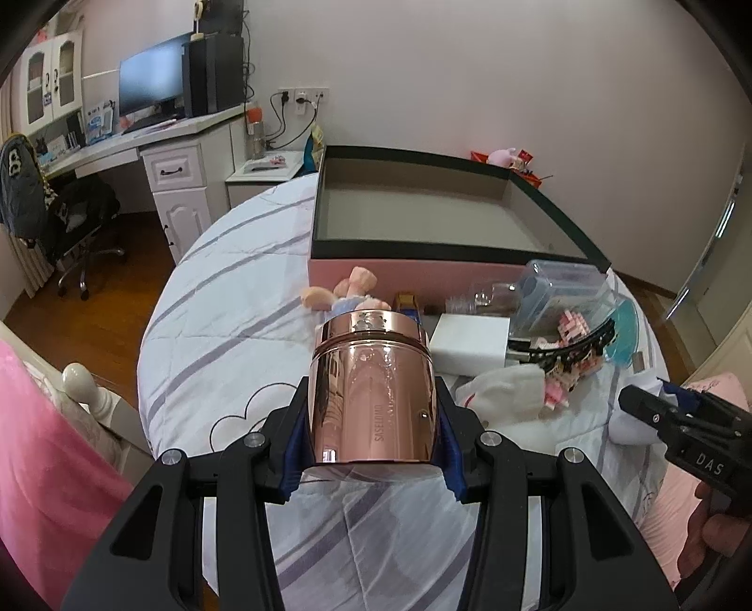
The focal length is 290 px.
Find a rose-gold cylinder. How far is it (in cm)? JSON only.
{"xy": [372, 393], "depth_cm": 8.4}
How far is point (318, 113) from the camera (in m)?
1.15
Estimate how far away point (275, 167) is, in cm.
110.1
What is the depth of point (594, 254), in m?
0.23
